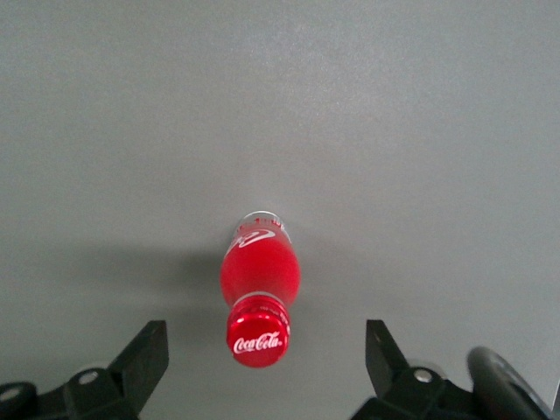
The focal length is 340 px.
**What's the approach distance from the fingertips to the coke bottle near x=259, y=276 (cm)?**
Approx. 1.6 centimetres

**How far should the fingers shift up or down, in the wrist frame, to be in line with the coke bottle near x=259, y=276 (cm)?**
1.9 centimetres up

